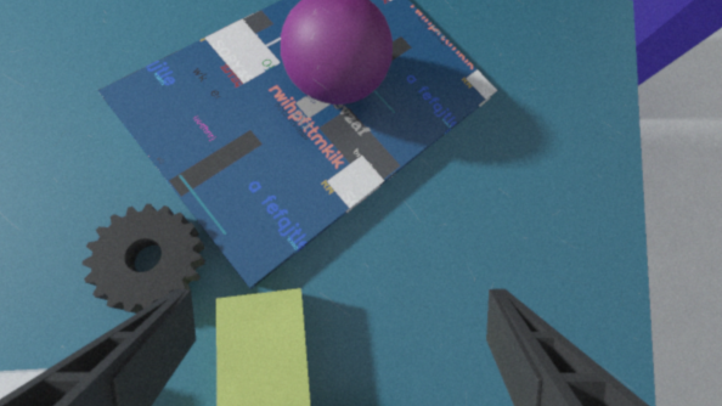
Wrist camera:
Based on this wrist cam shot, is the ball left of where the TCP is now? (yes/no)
Yes.
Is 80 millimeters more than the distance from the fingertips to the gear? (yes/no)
No.
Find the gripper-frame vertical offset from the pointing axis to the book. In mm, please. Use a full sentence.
For the arm to point straight at the book, its up/down shift in the gripper's own frame is 24 millimeters up.
